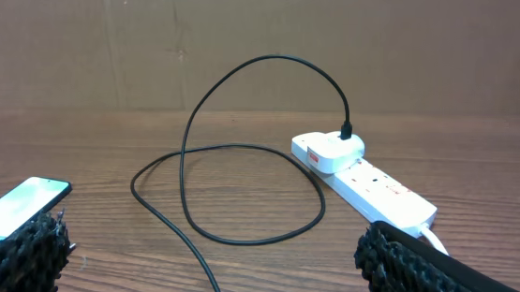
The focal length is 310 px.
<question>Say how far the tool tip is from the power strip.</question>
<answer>30.2 centimetres</answer>
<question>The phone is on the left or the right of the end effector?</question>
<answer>left</answer>
